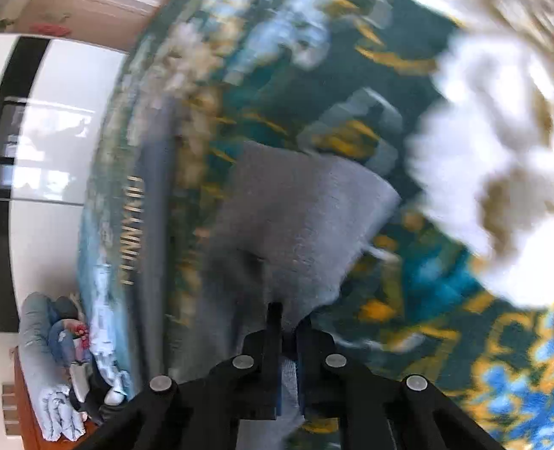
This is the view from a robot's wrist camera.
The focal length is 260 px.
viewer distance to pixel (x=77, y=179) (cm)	127
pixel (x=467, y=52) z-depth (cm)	8
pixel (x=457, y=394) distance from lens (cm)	7
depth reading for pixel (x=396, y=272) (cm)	10
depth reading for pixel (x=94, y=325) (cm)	58
